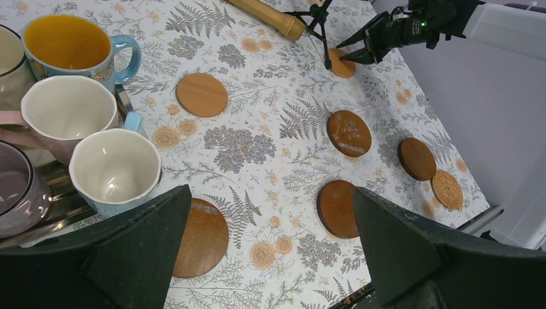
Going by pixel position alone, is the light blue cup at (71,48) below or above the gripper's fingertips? Above.
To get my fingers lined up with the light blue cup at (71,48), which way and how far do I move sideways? Left by 0.262 m.
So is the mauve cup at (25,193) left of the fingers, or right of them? Left.
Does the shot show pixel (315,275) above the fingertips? No.
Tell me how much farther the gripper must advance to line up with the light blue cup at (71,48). About 0.255 m.
